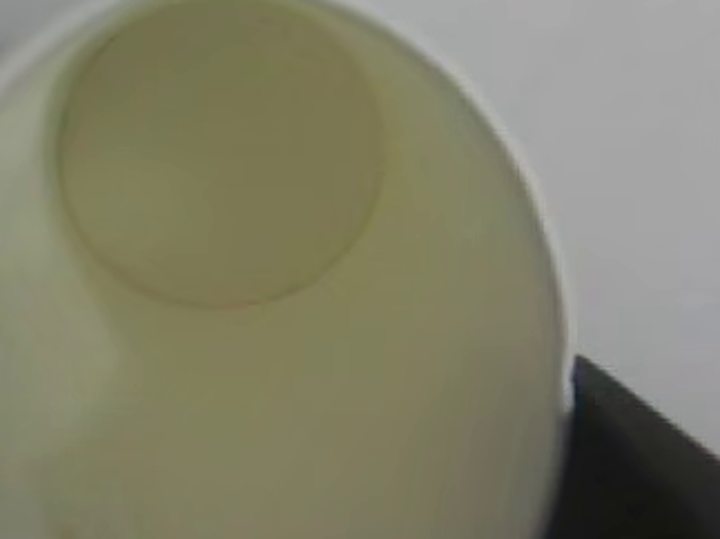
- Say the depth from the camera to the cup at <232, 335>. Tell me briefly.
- About 0.176 m.
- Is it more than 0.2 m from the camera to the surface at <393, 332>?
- No.
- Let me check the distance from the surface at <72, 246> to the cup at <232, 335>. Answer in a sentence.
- The distance is about 0.028 m.
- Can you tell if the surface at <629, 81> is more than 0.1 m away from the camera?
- Yes.
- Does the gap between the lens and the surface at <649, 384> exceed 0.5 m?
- No.
